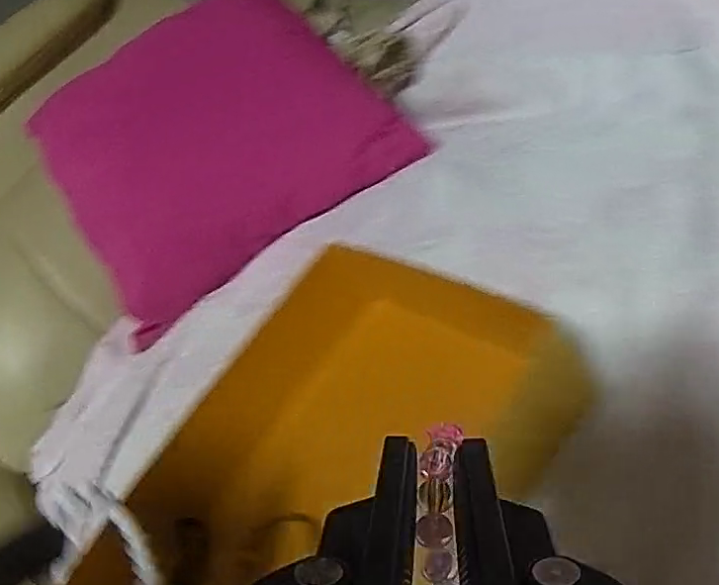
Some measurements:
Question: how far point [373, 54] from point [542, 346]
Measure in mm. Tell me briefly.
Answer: The distance of point [373, 54] from point [542, 346] is about 548 millimetres.

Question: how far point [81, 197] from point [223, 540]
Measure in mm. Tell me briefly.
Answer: The distance of point [81, 197] from point [223, 540] is about 465 millimetres.

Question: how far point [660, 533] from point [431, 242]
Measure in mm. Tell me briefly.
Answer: The distance of point [660, 533] from point [431, 242] is about 303 millimetres.

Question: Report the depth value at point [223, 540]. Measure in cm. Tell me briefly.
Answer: Seen from the camera, point [223, 540] lies at a depth of 36.4 centimetres.

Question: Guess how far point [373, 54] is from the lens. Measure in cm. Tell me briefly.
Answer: The z-distance from the camera to point [373, 54] is 69.2 centimetres.

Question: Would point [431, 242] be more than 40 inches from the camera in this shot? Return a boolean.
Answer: false

